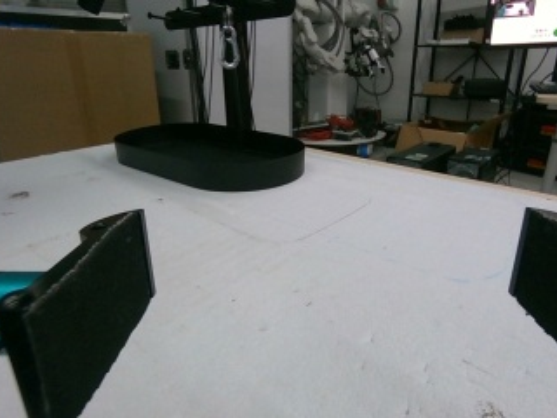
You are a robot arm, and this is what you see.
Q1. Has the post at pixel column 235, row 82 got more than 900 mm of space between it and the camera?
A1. No.

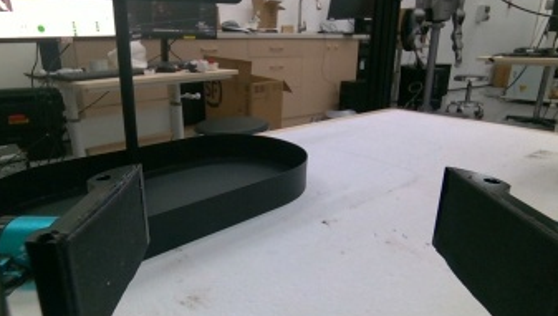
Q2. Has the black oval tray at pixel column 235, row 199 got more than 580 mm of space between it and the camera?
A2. No.

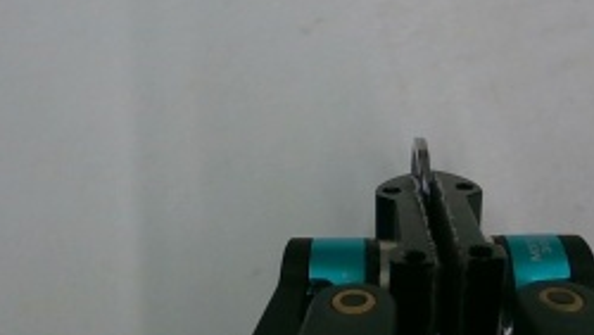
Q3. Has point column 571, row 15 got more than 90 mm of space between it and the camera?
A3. Yes.

